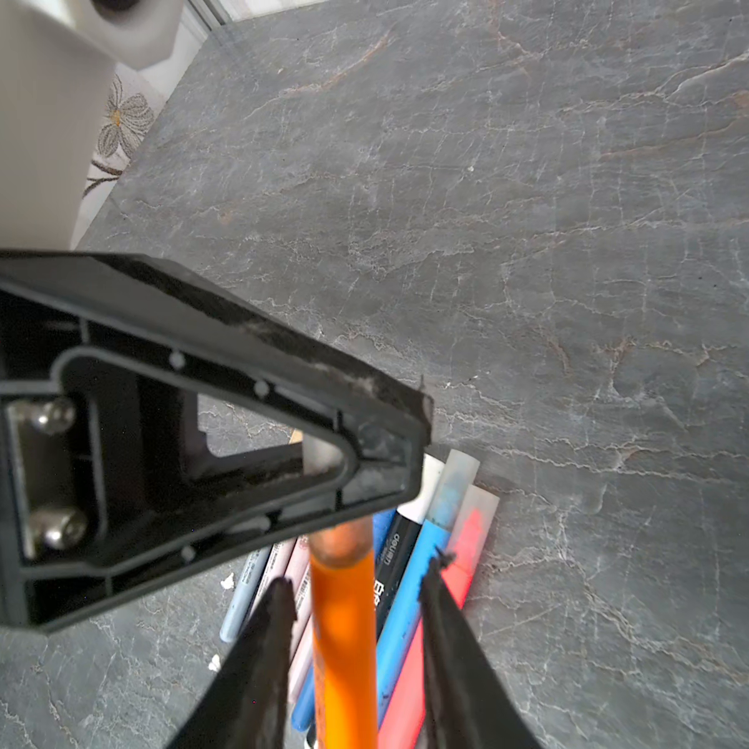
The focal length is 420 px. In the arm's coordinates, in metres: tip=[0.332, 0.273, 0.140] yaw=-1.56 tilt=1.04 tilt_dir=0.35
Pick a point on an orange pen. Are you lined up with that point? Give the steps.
Orange pen: pixel (344, 643)
Going straight down, the gripper lands at: (349, 605)
Offset right in the picture ≈ 0.000 m
Offset up in the picture ≈ -0.007 m
Picture right, in the arm's axes = (cos(yaw), sin(yaw)) = (cos(-1.56), sin(-1.56)) = (0.011, -1.000)
Picture up, in the arm's axes = (-sin(yaw), cos(yaw)) = (1.000, 0.011)
Move = offset right × picture right + offset up × picture up = 0.000 × (0.011, -1.000) + (-0.007) × (1.000, 0.011) = (-0.007, 0.000) m
New position = tip + move = (0.332, 0.273) + (-0.007, 0.000) = (0.325, 0.273) m
Length of the move = √((-0.007)² + 0.000²) = 0.007 m
Lined up (within 0.02 m)? 0.007 < 0.02, so yes
